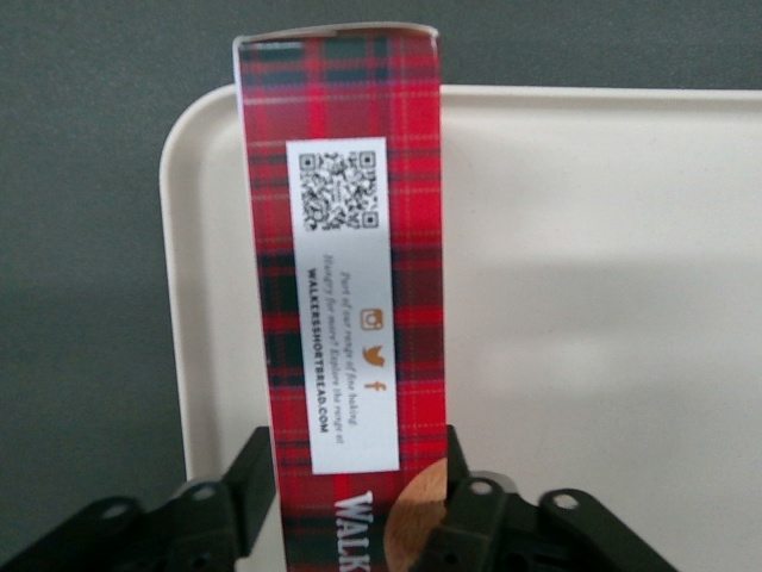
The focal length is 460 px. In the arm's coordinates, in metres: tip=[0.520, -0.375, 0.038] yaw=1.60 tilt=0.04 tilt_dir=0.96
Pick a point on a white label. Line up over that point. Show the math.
White label: pixel (339, 298)
Where the gripper would land: (350, 440)
Gap right in the picture ~ 0.002 m
Gap up in the picture ~ 0.061 m
Picture right, in the arm's axes = (cos(yaw), sin(yaw)) = (cos(1.60), sin(1.60)) = (-0.029, 1.000)
Picture up, in the arm's axes = (-sin(yaw), cos(yaw)) = (-1.000, -0.029)
Move = gap right * picture right + gap up * picture up = 0.002 * (-0.029, 1.000) + 0.061 * (-1.000, -0.029) = (-0.061, 0.000) m
New position = tip + move = (0.520, -0.375) + (-0.061, 0.000) = (0.459, -0.375) m
Length of the move = sqrt((-0.061)**2 + 0.000**2) = 0.061 m
Lined up before the move (within 0.02 m)? 0.061 >= 0.02, so no
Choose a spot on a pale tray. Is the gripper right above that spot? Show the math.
Pale tray: pixel (595, 298)
Where the gripper would land: (350, 440)
Gap right in the picture ~ 0.099 m
Gap up in the picture ~ 0.044 m
Picture right, in the arm's axes = (cos(yaw), sin(yaw)) = (cos(1.60), sin(1.60)) = (-0.029, 1.000)
Picture up, in the arm's axes = (-sin(yaw), cos(yaw)) = (-1.000, -0.029)
Move = gap right * picture right + gap up * picture up = 0.099 * (-0.029, 1.000) + 0.044 * (-1.000, -0.029) = (-0.047, 0.098) m
New position = tip + move = (0.520, -0.375) + (-0.047, 0.098) = (0.473, -0.277) m
Length of the move = sqrt((-0.047)**2 + 0.098**2) = 0.109 m
Lined up (within 0.02 m)? 0.109 >= 0.02, so no
